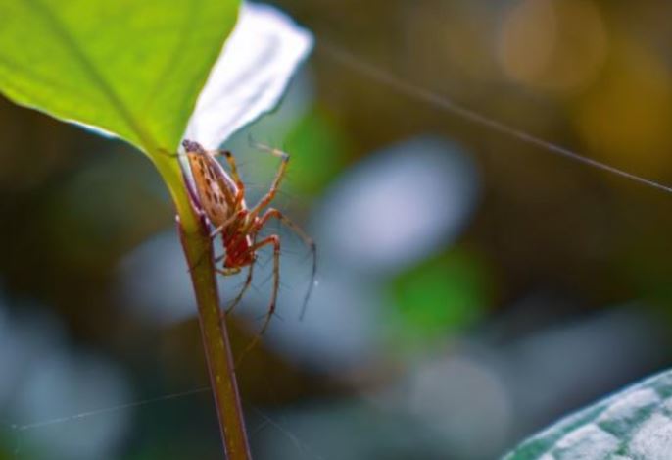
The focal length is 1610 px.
Depth estimate for the spider located at column 241, row 219, please. (Unit: inches) Leave out the unit. -> 4
